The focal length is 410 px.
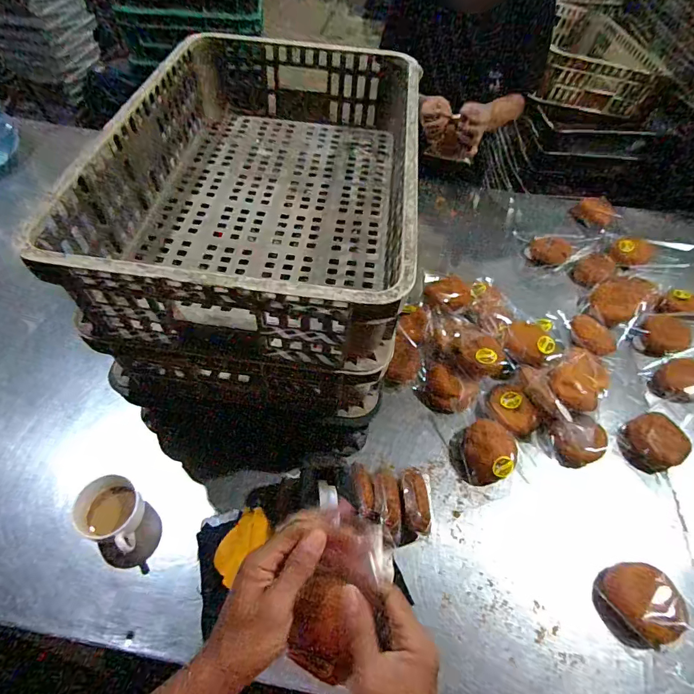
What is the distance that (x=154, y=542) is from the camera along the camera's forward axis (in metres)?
0.614

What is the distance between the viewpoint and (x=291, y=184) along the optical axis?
72.0cm

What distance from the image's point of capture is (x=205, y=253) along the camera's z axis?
0.606 metres

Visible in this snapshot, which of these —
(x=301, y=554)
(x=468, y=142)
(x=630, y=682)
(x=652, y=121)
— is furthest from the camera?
(x=652, y=121)

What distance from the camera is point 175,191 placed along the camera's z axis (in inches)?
26.35

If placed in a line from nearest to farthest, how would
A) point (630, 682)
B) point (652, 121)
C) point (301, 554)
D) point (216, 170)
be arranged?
point (301, 554) → point (630, 682) → point (216, 170) → point (652, 121)

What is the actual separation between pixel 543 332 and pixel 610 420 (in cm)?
20.2

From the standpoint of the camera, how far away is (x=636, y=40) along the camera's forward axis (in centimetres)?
145.7

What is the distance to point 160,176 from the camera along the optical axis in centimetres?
66.1

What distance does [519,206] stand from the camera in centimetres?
118.8

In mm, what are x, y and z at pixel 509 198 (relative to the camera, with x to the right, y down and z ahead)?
(466, -427, 1207)

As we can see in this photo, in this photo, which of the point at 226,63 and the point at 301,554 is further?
the point at 226,63

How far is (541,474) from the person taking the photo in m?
0.723

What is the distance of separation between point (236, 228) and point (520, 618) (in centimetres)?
71.3

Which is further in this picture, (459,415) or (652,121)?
(652,121)

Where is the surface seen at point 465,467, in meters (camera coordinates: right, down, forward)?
(0.200, 0.205, 0.705)

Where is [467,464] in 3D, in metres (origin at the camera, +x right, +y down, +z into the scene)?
(0.204, 0.200, 0.705)

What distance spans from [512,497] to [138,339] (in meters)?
0.628

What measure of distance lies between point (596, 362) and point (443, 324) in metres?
0.291

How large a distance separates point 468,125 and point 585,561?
2.973ft

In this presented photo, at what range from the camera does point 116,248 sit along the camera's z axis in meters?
0.570

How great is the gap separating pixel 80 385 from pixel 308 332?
0.536 meters
